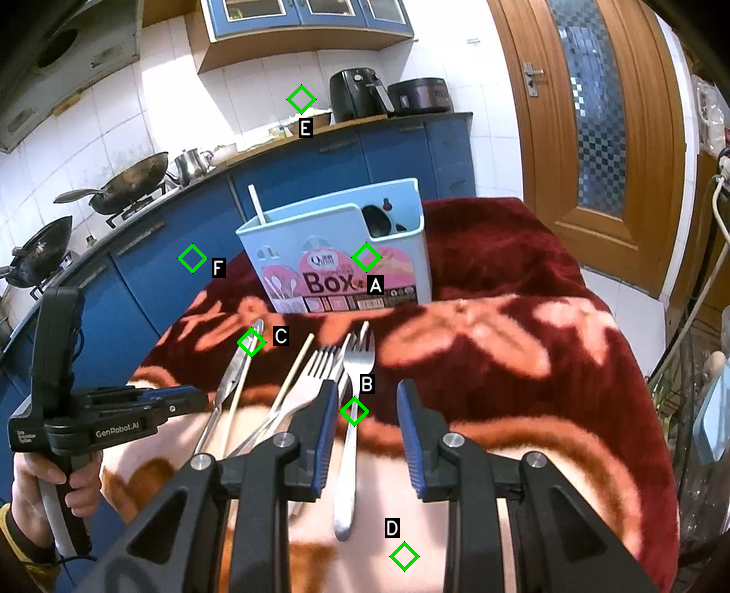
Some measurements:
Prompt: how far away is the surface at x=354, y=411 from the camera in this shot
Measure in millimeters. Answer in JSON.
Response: {"answer_mm": 188}

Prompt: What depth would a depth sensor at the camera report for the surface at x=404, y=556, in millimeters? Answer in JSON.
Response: {"answer_mm": 106}

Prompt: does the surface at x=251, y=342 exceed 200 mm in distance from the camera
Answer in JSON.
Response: {"answer": true}

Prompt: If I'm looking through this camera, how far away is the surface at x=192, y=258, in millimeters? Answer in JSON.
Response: {"answer_mm": 629}

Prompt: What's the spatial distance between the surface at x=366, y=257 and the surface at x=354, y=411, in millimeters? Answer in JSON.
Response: {"answer_mm": 136}

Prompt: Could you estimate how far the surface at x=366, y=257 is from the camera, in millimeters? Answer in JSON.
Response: {"answer_mm": 250}

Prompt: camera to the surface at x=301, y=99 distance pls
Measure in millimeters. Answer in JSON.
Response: {"answer_mm": 1042}

